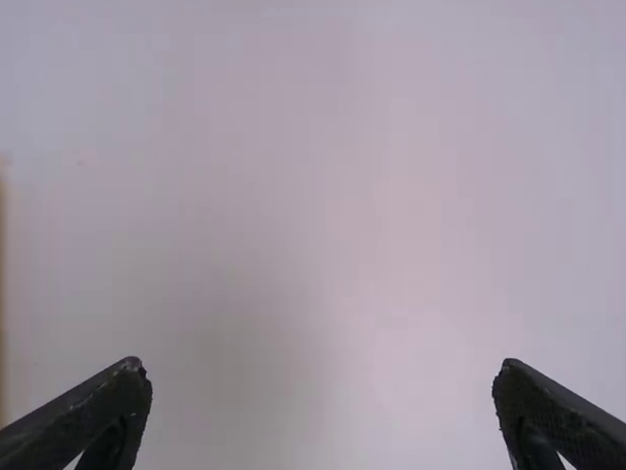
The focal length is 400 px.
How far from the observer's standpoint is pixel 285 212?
24.1 centimetres

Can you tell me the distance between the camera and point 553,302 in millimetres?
248

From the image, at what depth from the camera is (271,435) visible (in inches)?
8.48

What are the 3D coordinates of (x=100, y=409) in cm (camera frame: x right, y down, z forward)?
(-4.0, 3.3, 7.5)

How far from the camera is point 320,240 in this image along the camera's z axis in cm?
24.0

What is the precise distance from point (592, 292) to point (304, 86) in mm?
227

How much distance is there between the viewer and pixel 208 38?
26.0cm

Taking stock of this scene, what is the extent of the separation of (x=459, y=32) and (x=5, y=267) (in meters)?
0.323

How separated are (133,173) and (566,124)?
289 millimetres

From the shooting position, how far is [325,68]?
0.867 ft

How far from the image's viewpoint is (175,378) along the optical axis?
0.216 m

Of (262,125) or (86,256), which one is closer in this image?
(86,256)

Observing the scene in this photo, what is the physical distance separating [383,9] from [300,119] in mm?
105

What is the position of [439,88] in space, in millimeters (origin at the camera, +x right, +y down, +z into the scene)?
(86, -99, 270)

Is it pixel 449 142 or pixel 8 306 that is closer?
pixel 8 306

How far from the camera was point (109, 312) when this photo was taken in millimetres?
220

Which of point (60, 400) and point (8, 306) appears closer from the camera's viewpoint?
point (60, 400)

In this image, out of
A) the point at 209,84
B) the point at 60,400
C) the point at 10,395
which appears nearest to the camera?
the point at 60,400

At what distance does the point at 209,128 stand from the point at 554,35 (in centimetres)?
25.8

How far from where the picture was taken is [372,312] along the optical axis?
9.25 inches

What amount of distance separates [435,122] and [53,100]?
0.238 m

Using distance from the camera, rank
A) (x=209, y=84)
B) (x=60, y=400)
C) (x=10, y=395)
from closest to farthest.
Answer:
(x=60, y=400), (x=10, y=395), (x=209, y=84)

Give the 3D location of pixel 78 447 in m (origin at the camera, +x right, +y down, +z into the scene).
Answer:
(-0.041, 0.037, 0.070)
